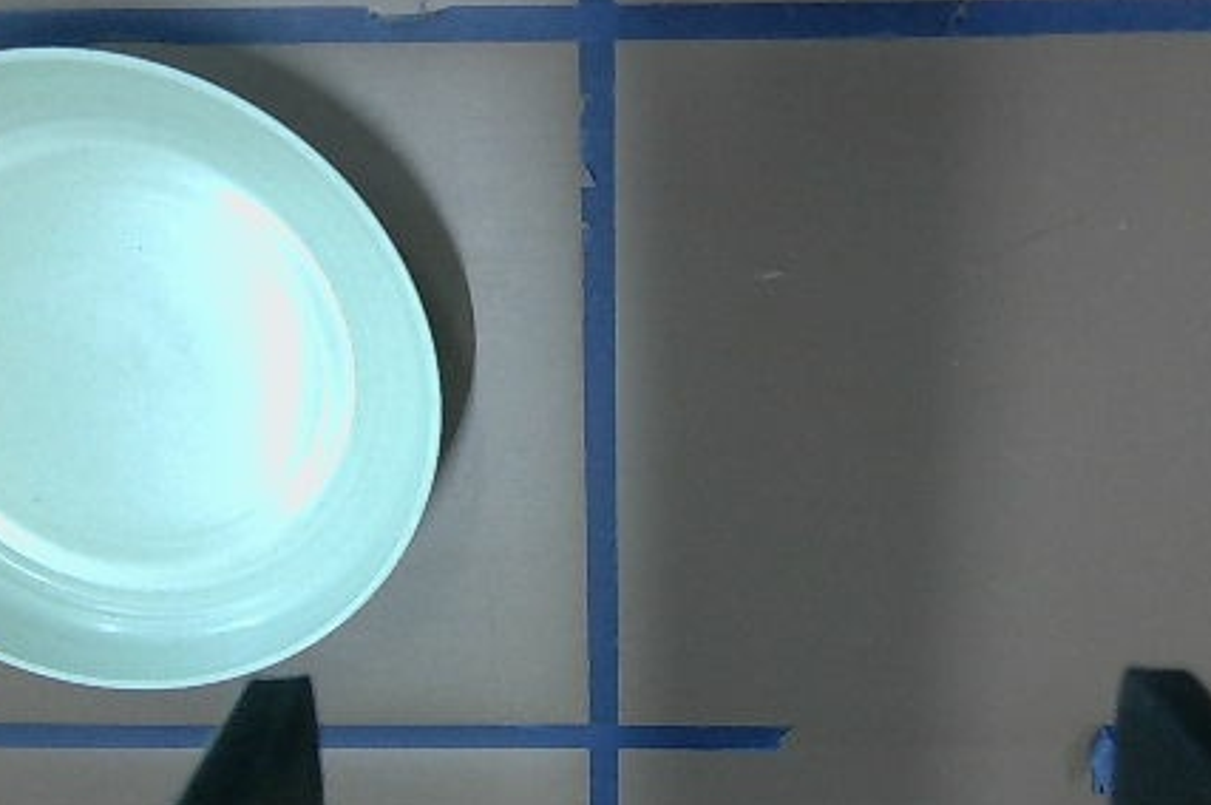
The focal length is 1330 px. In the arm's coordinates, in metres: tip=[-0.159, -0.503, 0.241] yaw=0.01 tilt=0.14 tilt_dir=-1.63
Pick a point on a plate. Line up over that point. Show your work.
Plate: at (100, 361)
Spot straight below the gripper: (681, 236)
Offset right in the image: about -0.174 m
Offset up in the image: about -0.035 m
Image right, in the arm's axes = (cos(yaw), sin(yaw)) = (cos(0.01), sin(0.01)) = (1.000, 0.010)
Image up, in the arm's axes = (-sin(yaw), cos(yaw)) = (-0.010, 1.000)
Move = offset right * image right + offset up * image up = -0.174 * (1.000, 0.010) + (-0.035) * (-0.010, 1.000) = (-0.174, -0.037) m
Goal = tip + move = (-0.159, -0.503) + (-0.174, -0.037) = (-0.333, -0.540) m
Distance to move = sqrt((-0.174)^2 + (-0.037)^2) = 0.178 m
Lined up to begin with (within 0.02 m)? 0.178 >= 0.02, so no
